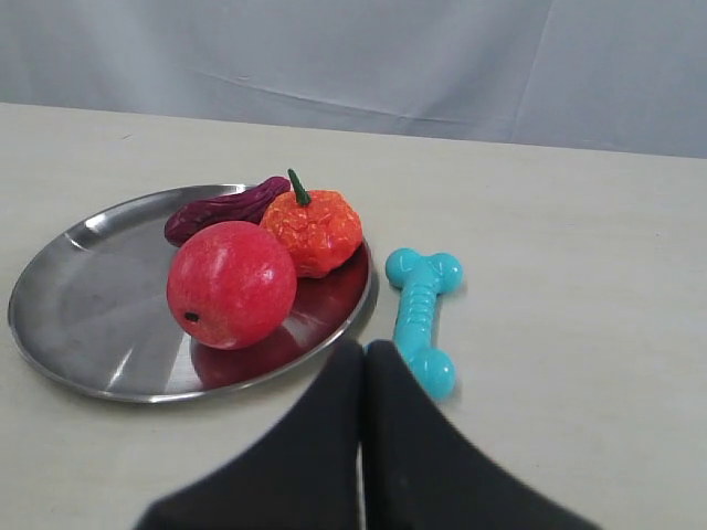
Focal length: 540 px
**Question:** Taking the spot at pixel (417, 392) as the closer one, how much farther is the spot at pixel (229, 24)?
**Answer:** 32.0 inches

